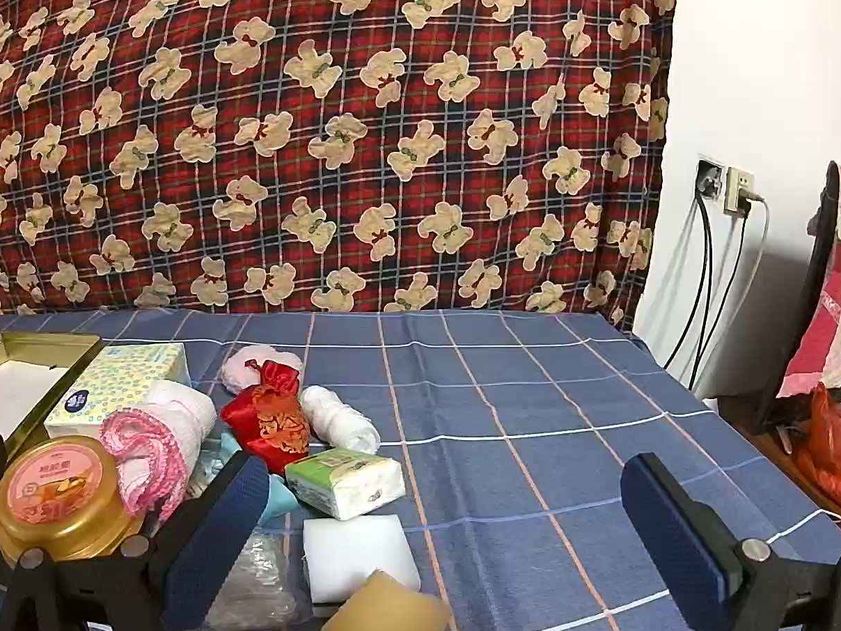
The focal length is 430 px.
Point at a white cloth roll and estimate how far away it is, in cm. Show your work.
Location: (342, 421)
Edge pixels: (323, 441), (350, 406)
Size in pixels = √((350 − 323)² + (441 − 406)²) = 44 px
True size ≈ 3.4 cm
Depth = focal length × true size ÷ size in pixels = 430 × 3.4 ÷ 44 = 33.2 cm
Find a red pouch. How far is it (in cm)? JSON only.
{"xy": [269, 421], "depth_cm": 27.1}
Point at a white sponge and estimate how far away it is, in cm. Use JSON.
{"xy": [363, 556], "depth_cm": 20.0}
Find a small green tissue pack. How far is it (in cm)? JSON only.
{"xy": [345, 483], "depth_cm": 22.7}
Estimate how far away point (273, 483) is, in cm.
25.2
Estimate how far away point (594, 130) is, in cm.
56.3
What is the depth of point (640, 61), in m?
0.496
